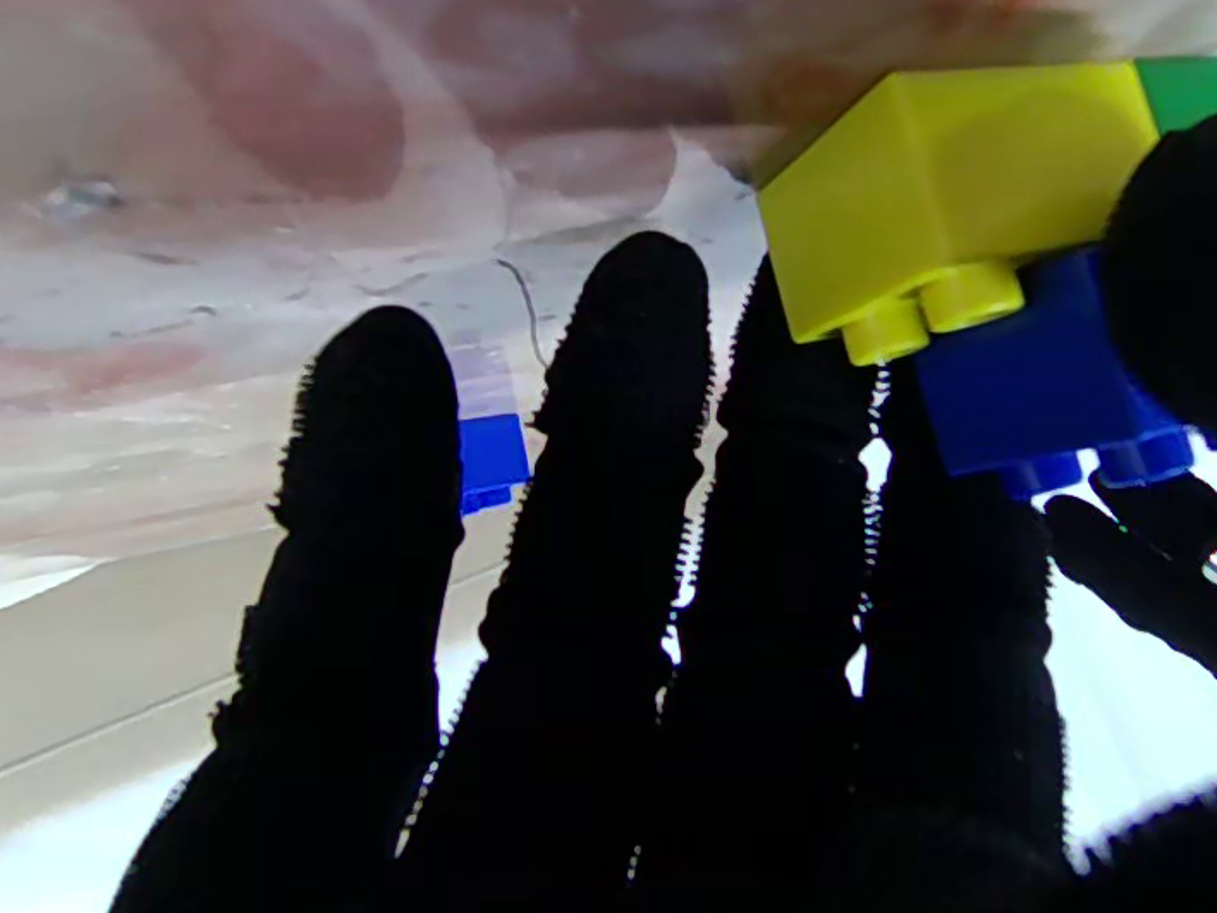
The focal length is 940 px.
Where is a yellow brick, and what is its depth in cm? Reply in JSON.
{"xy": [965, 176], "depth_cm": 8.5}
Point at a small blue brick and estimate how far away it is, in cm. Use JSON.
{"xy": [1033, 396], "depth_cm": 9.0}
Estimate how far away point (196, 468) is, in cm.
21.7
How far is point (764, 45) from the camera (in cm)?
7.8
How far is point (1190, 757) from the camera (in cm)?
65.8
